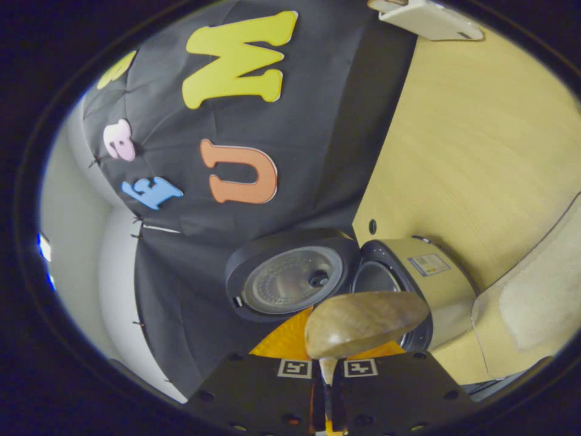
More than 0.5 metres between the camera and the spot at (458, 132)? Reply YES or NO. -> NO
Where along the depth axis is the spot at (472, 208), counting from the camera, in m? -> About 0.232 metres.
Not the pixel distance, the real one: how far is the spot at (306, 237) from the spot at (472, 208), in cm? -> That's roughly 29.9 centimetres.
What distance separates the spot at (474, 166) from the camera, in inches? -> It's 8.7 inches away.
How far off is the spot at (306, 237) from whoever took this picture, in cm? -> It's about 27.7 centimetres away.
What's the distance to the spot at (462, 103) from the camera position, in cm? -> Estimated at 20.3 centimetres.
